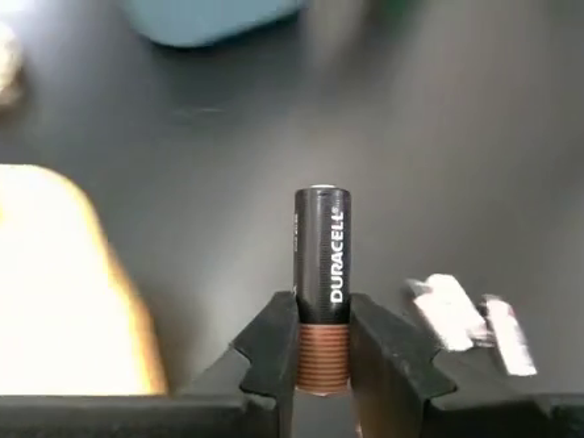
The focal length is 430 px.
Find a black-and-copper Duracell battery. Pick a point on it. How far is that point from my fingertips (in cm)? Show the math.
Where the fingertips would meet: at (319, 316), depth ≈ 11.0 cm
Black-and-copper Duracell battery: at (321, 201), depth ≈ 10.8 cm
Ahead = object depth − fingertip depth = 10.8 − 11.0 = -0.2 cm
Right of the fingertips ≈ 0.0 cm
Down from the fingertips ≈ -2.9 cm
Distance = √(ahead² + right² + down²) = √((-0.2)² + 0.0² + (-2.9)²) = 2.9 cm
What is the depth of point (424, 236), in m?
0.31
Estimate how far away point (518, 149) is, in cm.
34.1
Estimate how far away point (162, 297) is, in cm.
29.8
